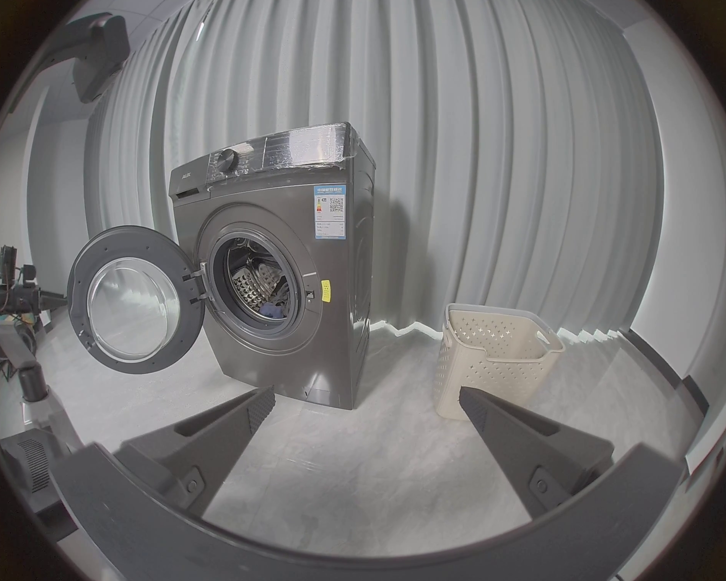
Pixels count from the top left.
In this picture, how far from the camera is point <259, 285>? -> It's 0.81 metres away.
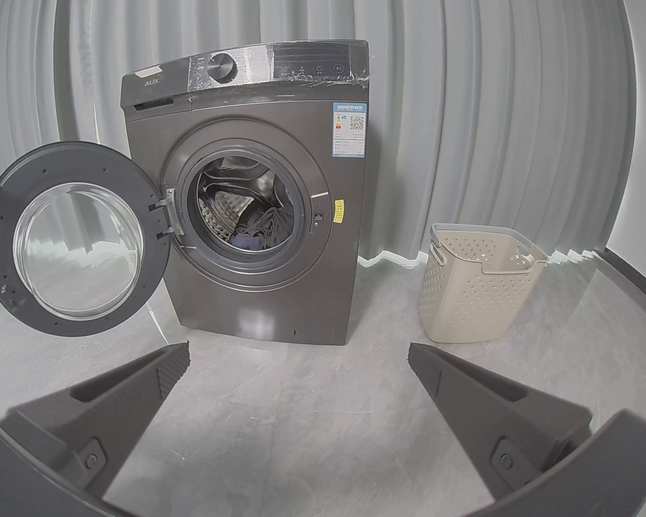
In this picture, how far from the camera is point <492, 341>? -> It's 0.78 metres away.
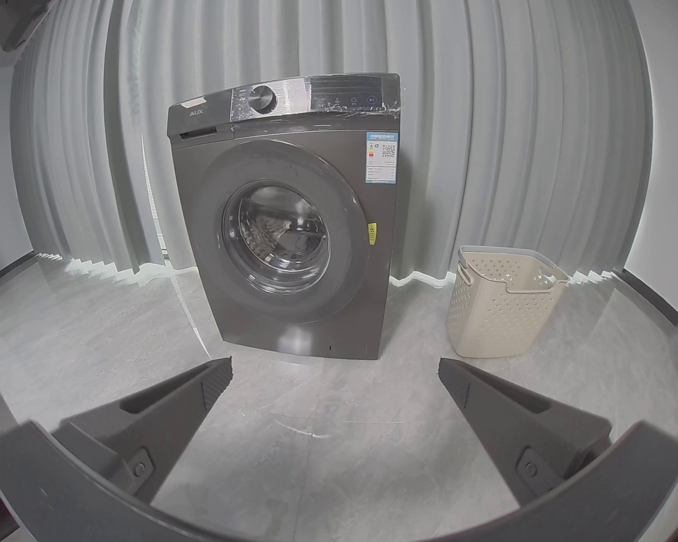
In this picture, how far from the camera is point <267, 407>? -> It's 0.61 metres away.
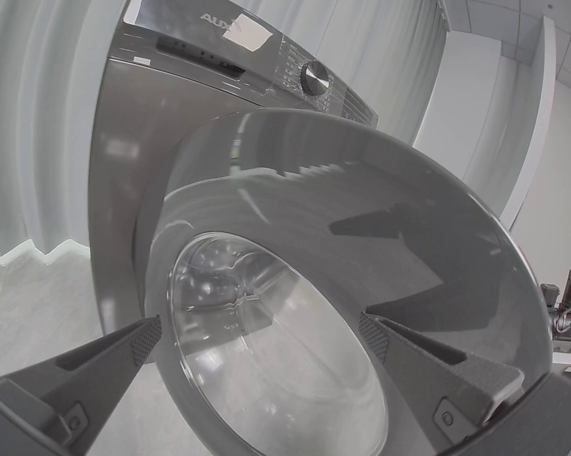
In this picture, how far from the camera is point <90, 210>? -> It's 0.21 metres away.
